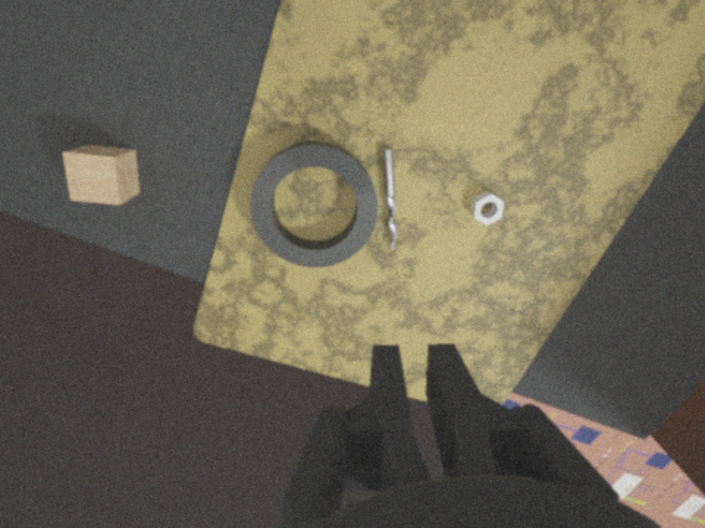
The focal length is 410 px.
Operator: I'd like the distance from the camera to the block at (102, 173).
1: 0.895 m
2: 0.543 m
3: 0.330 m
4: 1.475 m
Robot: 3
Operator: I'd like the distance from the camera to the nut at (492, 213).
1: 0.784 m
2: 1.571 m
3: 0.392 m
4: 3.145 m
Robot: 3
Operator: I'd like the distance from the camera to the surface at (460, 313).
1: 0.444 m
2: 0.236 m
3: 0.837 m
4: 1.576 m
Robot: 1
Operator: I'd like the distance from the camera to the surface at (469, 71).
1: 0.037 m
2: 0.164 m
3: 0.078 m
4: 0.346 m
Robot: 4
Operator: I'd like the distance from the camera to the surface at (193, 437).
1: 0.074 m
2: 0.670 m
3: 0.154 m
4: 0.321 m
Robot: 2
Operator: I'd like the distance from the camera to the surface at (363, 285).
1: 0.215 m
2: 0.055 m
3: 0.109 m
4: 0.424 m
Robot: 4
Operator: The surface at (256, 335) further away than the surface at (43, 159)?
1: No
2: Yes
Robot: 2
Operator: Along the viewing direction, how far away is the surface at (576, 91)?
1: 0.174 m
2: 0.250 m
3: 0.513 m
4: 0.358 m
Robot: 4
